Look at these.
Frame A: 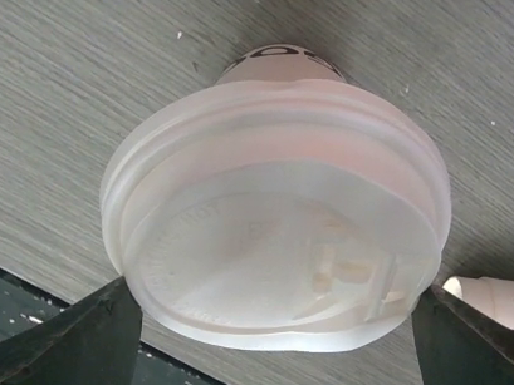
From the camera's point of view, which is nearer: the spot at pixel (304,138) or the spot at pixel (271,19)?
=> the spot at pixel (304,138)
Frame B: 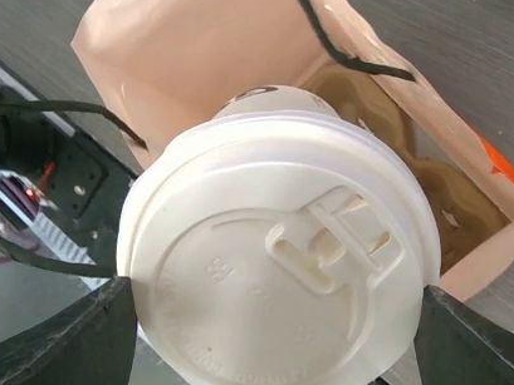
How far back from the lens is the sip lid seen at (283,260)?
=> 0.135 meters
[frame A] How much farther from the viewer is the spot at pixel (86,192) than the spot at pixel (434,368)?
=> 0.166 meters
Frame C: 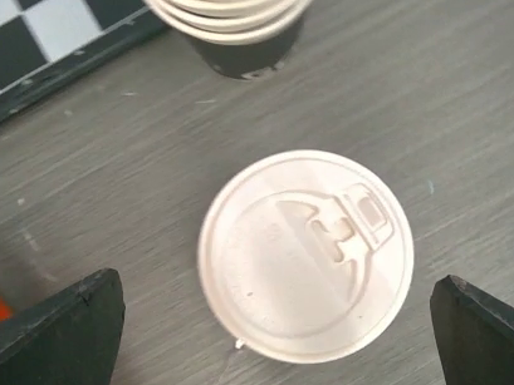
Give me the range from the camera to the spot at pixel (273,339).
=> 0.215 meters
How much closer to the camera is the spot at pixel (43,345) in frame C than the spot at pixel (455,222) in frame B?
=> 0.339 meters
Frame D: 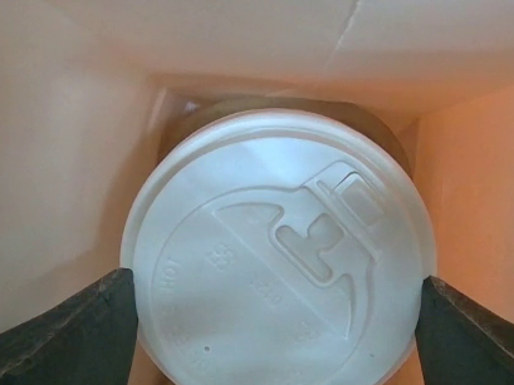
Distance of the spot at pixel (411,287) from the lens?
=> 0.137 meters
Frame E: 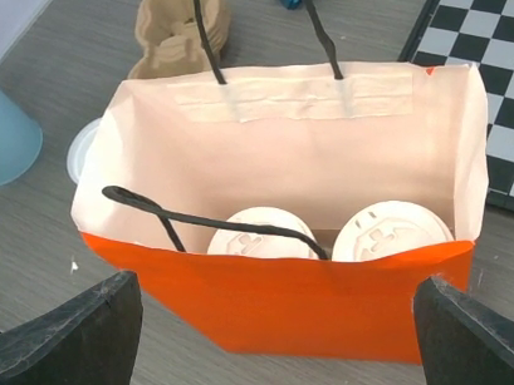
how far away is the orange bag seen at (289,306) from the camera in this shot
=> 0.336 meters
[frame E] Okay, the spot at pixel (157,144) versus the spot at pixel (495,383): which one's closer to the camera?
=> the spot at pixel (495,383)
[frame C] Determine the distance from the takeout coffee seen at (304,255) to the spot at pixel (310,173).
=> 0.033 meters
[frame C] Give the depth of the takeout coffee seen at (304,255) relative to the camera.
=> 0.214 meters
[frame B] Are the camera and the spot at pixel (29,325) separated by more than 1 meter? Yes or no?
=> no
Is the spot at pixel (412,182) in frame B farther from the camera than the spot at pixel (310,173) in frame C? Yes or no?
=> no
